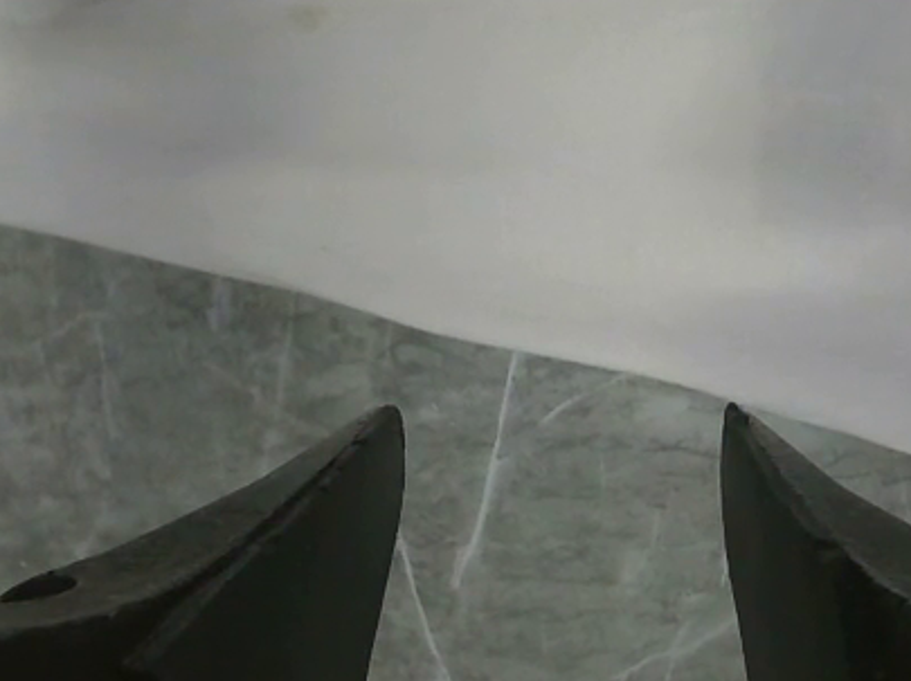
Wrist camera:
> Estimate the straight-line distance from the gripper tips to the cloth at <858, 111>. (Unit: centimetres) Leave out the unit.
10.7
